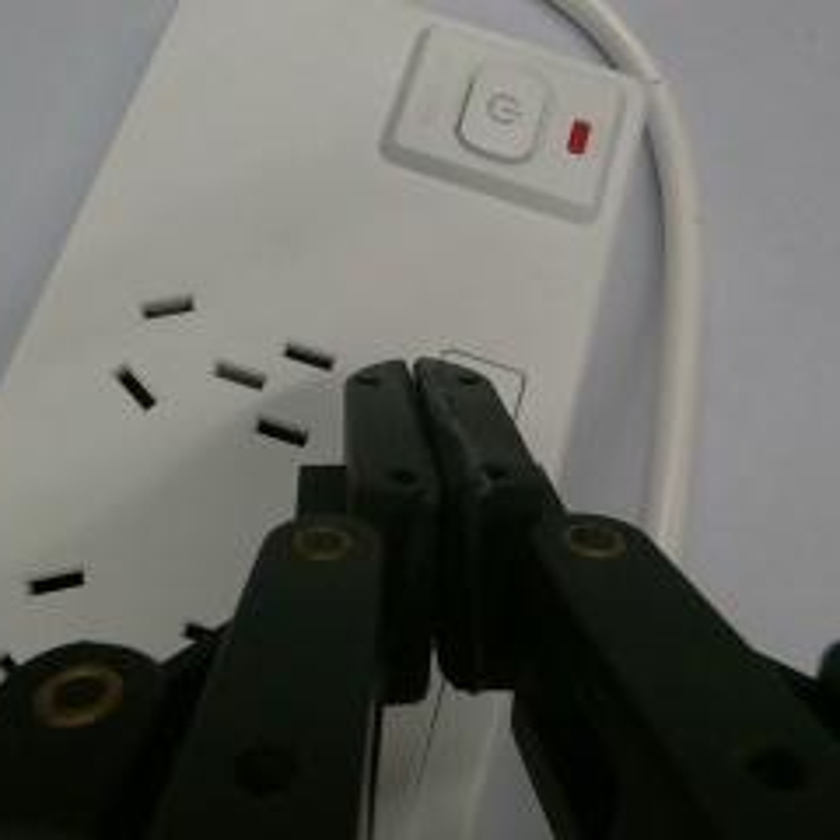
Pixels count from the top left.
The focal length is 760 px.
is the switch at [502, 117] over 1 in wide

no

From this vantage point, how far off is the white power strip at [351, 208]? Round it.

Approximately 12 cm.

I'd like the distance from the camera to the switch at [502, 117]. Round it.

13 cm from the camera.

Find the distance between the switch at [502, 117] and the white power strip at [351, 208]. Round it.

About 3 cm apart.

